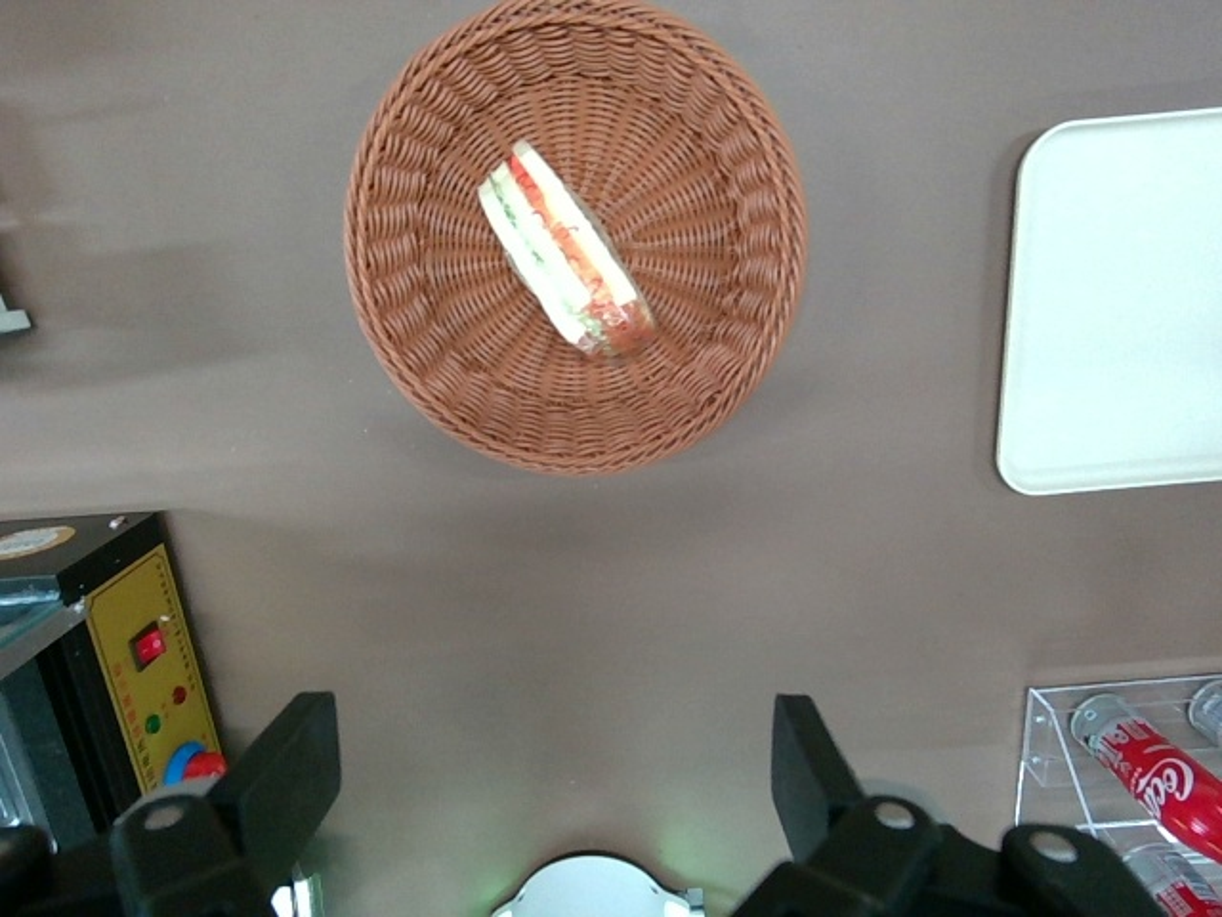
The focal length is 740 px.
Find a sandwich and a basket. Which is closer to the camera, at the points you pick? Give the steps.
Sandwich: at (564, 253), depth ≈ 41.7 cm
Basket: at (443, 363), depth ≈ 51.5 cm
Comparison: 41.7 < 51.5
Closer to the camera: sandwich
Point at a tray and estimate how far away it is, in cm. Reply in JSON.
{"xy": [1125, 304], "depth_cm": 53.1}
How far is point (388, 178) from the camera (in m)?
0.465
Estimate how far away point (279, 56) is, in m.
0.481
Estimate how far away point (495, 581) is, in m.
0.596
